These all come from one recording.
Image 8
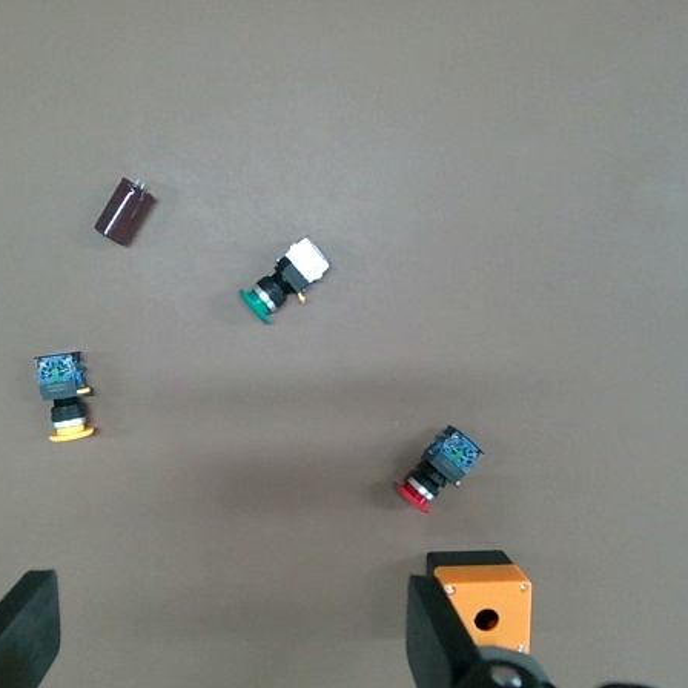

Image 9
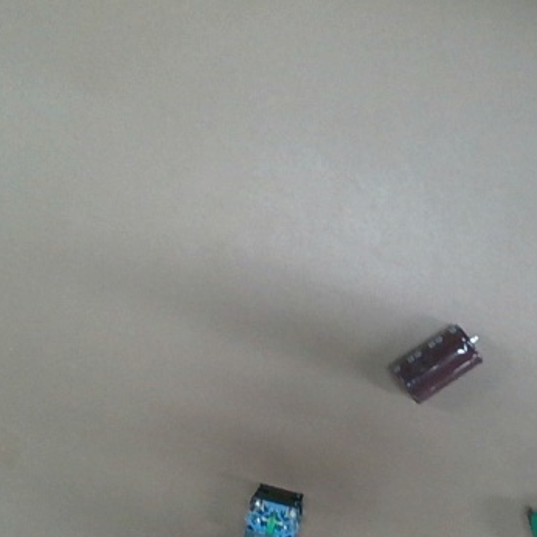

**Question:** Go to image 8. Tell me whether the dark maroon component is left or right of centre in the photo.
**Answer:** left

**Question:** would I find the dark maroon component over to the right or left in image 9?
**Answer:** right

